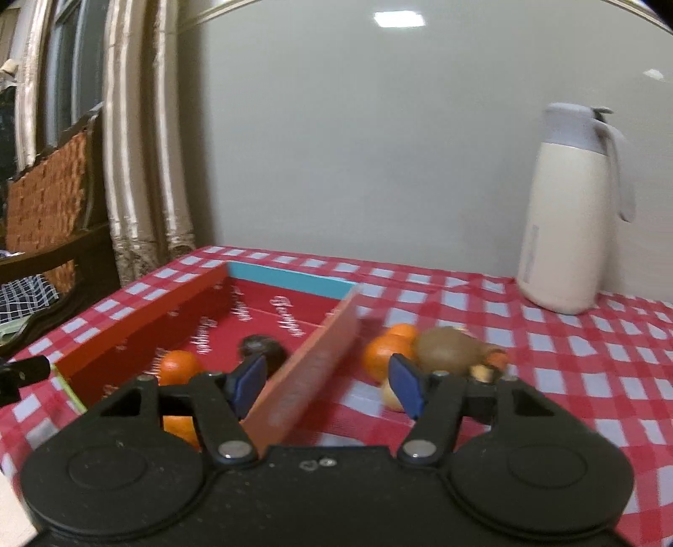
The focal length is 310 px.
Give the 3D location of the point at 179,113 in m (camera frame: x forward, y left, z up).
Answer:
(0.591, 0.343, 0.399)

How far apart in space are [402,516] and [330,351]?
0.208 metres

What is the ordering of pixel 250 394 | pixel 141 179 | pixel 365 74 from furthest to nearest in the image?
1. pixel 141 179
2. pixel 365 74
3. pixel 250 394

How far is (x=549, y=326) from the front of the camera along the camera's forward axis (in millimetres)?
300

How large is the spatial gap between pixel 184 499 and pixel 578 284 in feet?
1.400

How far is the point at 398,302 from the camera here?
1.229 ft

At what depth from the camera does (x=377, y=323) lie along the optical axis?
334 mm

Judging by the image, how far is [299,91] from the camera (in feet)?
1.571

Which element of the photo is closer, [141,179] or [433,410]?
[433,410]

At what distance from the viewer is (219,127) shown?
0.569 m

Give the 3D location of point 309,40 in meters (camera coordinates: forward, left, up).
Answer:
(0.428, 0.031, 0.432)

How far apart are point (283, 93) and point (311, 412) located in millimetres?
524

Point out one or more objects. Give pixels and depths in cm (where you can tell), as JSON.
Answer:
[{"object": "dark fruit", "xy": [269, 349]}, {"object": "cream thermos jug", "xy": [567, 210], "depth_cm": 27.8}, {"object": "brown kiwi", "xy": [442, 349], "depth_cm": 23.2}]

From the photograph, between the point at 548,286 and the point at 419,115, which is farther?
the point at 419,115

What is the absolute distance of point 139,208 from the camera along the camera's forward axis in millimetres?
551

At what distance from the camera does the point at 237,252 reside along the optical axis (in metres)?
0.569

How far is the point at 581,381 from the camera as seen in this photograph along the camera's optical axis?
212 mm

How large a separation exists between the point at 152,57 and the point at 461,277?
0.741m
